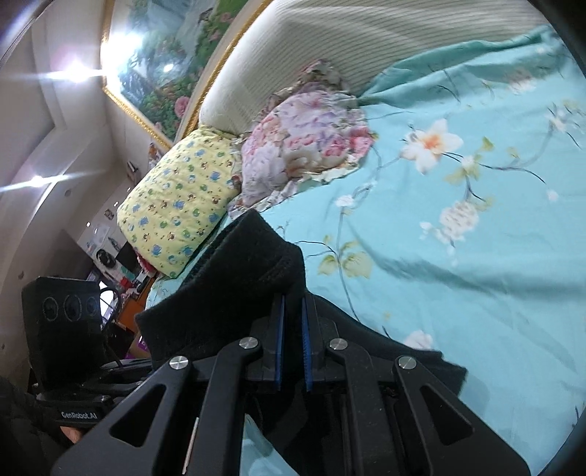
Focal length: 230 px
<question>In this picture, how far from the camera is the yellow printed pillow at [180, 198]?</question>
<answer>Somewhere near 26.4 inches.</answer>
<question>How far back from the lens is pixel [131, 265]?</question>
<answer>Maybe 93.6 inches.</answer>
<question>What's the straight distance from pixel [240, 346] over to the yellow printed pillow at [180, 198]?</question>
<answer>I get 27.9 inches.</answer>
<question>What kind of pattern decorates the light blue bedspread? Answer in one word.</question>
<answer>Floral</answer>
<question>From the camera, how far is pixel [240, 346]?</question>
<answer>Close to 3.1 inches.</answer>
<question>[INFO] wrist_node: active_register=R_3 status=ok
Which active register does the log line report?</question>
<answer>The log line reports R_3 as the active register.</answer>
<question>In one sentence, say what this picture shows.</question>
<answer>A black gripper reaches toward dark fabric lying on a light blue bed with patterned pillows.</answer>
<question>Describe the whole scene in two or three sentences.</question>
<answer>The view is tilted and shows a bed with a light blue cover, a yellow printed pillow and a pink and white floral one. Dark fabric is bunched on the bed in front of a black gripper. Bright lights and part of a room can be seen to the left.</answer>
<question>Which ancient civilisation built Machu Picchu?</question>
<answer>Machu Picchu was built by the Inca.</answer>
